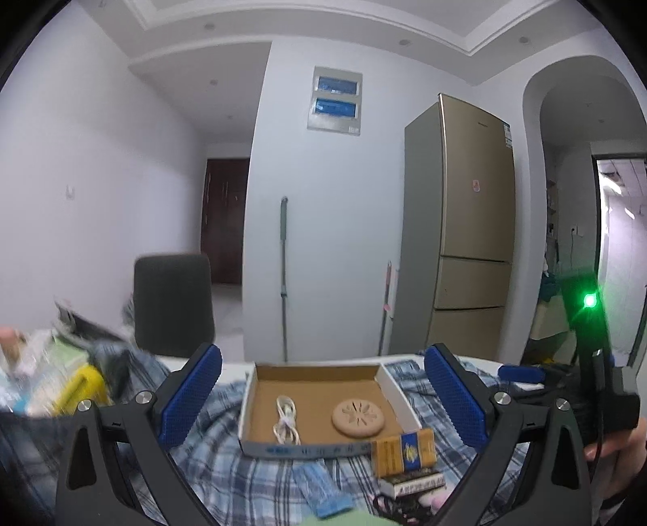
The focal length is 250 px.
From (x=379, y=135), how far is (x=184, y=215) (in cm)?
292.9

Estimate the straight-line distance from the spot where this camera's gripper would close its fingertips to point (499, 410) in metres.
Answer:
0.09

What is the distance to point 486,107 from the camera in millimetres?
1364

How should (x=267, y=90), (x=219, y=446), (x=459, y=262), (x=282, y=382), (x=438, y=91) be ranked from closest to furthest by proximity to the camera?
(x=219, y=446) < (x=282, y=382) < (x=459, y=262) < (x=267, y=90) < (x=438, y=91)

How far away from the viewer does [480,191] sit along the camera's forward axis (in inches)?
39.45

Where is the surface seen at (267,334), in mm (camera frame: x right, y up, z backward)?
(-357, -394, -1517)

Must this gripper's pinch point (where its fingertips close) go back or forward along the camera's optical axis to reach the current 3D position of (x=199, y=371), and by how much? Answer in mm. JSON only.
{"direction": "back", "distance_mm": 46}

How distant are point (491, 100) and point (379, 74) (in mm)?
949

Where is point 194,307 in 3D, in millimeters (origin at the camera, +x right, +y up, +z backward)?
(-579, -157, -1002)

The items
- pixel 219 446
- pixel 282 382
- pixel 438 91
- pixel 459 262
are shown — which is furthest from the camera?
pixel 438 91

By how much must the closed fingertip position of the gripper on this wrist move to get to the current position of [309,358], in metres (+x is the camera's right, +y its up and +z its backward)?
(-0.089, -0.531, -1.447)

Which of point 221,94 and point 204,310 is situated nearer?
point 204,310

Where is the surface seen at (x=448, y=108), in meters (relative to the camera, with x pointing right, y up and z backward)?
(0.617, 0.810, -0.916)

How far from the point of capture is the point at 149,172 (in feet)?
6.51

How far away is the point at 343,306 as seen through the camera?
5.086 feet

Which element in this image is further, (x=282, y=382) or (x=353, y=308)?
(x=353, y=308)

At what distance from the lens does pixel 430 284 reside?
3.763 ft

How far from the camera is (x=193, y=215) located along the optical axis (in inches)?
136.31

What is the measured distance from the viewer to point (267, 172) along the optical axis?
1360 mm

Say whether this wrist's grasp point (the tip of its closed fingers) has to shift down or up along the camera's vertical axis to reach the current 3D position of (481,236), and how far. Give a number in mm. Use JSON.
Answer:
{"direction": "up", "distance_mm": 211}

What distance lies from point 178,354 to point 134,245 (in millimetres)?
1647

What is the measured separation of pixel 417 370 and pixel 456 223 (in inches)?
31.16

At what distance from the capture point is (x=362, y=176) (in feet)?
4.70

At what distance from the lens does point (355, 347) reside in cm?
161.1

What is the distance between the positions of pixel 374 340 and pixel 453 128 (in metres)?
1.38

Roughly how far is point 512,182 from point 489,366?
109.6 centimetres

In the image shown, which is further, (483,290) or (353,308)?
(353,308)
